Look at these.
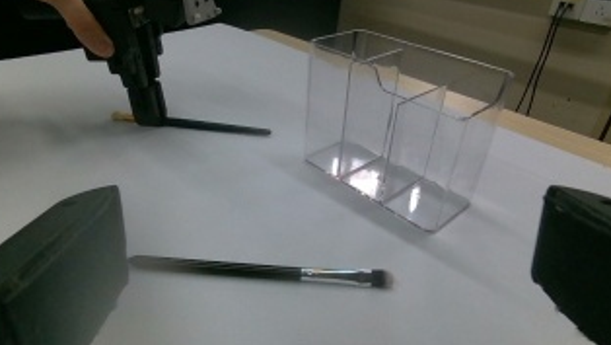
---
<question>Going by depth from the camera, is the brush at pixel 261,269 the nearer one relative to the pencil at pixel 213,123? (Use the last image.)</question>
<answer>yep</answer>
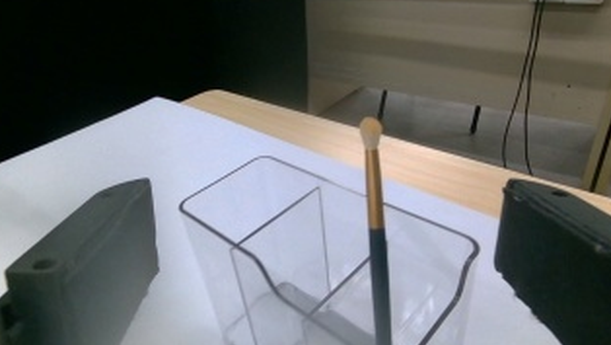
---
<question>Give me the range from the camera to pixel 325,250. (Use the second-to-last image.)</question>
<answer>about 10.5 inches</answer>
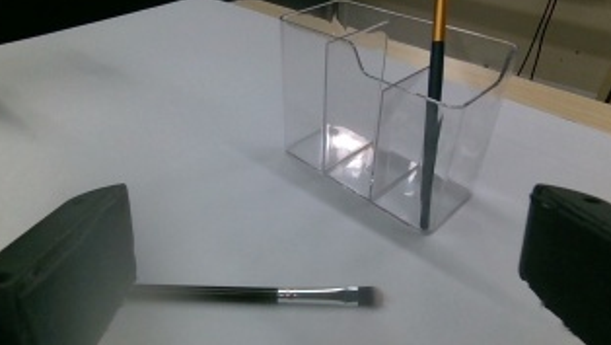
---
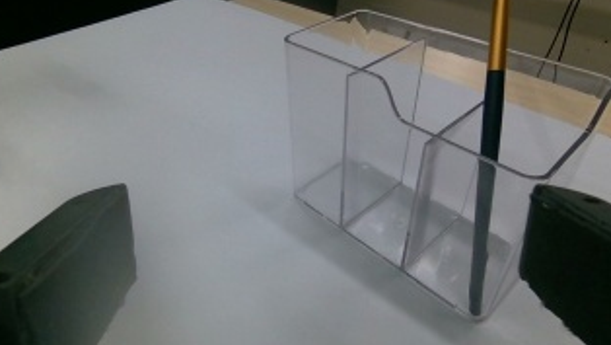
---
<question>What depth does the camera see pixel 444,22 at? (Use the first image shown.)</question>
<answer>about 61.0 inches</answer>
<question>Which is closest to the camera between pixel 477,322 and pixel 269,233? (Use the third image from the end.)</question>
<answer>pixel 269,233</answer>
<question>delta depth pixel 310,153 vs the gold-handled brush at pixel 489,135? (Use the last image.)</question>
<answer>about 1.7 inches</answer>
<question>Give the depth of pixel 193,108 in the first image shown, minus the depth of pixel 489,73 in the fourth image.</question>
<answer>9.9 inches</answer>
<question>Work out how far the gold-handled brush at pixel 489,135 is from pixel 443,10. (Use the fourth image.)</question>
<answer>about 57.9 inches</answer>
